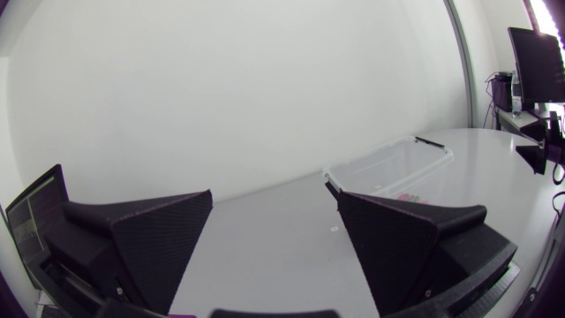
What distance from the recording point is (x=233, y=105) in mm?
764

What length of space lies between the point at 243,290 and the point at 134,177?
744mm

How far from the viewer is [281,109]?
78.8cm

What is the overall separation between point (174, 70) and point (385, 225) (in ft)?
2.79

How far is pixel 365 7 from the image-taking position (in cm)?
71.7

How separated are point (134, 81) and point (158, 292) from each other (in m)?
0.92

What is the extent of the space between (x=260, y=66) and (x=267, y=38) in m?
0.12

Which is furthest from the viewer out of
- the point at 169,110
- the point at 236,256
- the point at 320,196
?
the point at 169,110

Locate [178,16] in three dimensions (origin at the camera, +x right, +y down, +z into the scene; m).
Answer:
(-0.405, -0.542, 0.653)

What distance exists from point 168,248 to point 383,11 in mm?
1130

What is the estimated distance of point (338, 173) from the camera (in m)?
0.48

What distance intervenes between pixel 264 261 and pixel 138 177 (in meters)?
0.71

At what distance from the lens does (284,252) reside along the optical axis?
0.46 metres

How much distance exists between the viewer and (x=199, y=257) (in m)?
0.51

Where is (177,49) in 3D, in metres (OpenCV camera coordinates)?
(-0.395, -0.389, 0.686)

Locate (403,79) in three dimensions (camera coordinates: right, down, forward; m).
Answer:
(0.643, -0.320, 0.814)

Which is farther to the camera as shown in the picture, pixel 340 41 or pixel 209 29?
pixel 340 41

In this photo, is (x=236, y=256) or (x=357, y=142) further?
(x=357, y=142)

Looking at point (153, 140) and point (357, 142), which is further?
point (357, 142)

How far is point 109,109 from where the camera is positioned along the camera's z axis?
695mm

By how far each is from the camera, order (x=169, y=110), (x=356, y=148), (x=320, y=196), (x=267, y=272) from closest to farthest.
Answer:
(x=267, y=272), (x=320, y=196), (x=169, y=110), (x=356, y=148)

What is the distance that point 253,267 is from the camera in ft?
1.42

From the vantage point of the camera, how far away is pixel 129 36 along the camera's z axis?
0.64 meters
